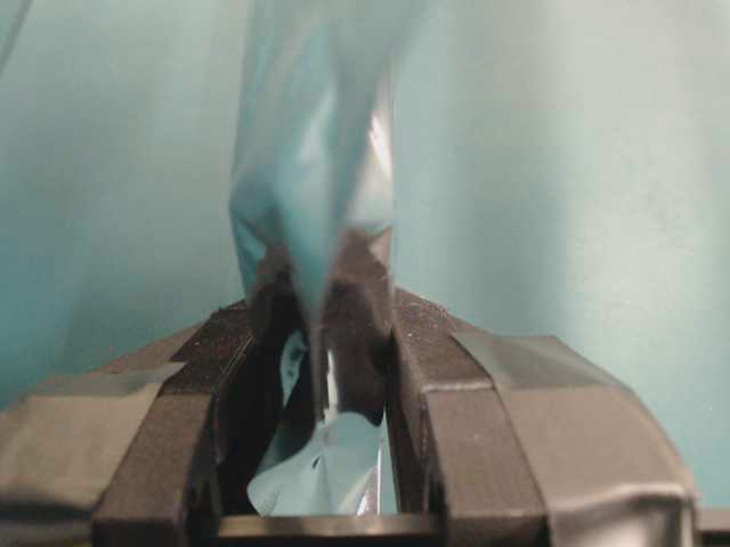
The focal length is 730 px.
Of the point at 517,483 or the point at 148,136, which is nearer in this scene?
the point at 517,483

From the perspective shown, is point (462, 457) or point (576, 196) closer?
point (462, 457)

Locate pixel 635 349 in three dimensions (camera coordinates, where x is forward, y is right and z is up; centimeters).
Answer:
(17.6, 6.9, -1.9)

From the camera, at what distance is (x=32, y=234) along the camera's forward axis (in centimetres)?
17.2

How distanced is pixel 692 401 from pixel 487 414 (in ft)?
0.374

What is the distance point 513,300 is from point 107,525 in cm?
13.0

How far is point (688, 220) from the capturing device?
189 mm

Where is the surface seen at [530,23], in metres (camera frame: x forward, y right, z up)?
(0.207, 0.051, 0.070)

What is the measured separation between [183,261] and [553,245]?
0.093 meters

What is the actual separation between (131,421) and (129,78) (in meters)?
0.131

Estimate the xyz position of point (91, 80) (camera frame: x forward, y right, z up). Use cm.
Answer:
(18.6, -6.7, 4.9)

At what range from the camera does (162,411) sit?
81 millimetres

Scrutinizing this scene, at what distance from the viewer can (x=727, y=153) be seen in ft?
0.646

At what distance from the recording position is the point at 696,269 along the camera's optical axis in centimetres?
18.3

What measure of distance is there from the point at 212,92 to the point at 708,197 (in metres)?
0.133

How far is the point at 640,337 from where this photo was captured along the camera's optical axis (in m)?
0.177

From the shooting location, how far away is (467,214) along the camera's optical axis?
18.8cm

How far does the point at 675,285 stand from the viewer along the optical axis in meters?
0.182

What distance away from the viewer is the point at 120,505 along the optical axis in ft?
0.222

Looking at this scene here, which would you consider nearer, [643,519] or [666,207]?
[643,519]
